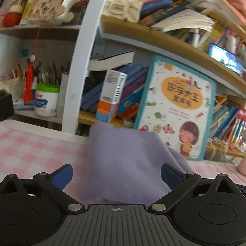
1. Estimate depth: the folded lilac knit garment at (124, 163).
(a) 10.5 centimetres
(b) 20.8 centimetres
b
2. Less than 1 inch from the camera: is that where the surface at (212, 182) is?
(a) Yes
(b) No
b
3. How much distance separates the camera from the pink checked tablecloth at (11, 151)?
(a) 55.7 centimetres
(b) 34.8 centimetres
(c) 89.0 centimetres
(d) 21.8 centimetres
d
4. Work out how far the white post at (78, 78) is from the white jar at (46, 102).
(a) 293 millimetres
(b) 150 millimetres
b
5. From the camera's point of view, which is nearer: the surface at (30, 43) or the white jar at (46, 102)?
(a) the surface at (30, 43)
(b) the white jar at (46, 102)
b
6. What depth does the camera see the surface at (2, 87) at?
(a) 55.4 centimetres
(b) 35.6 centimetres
b
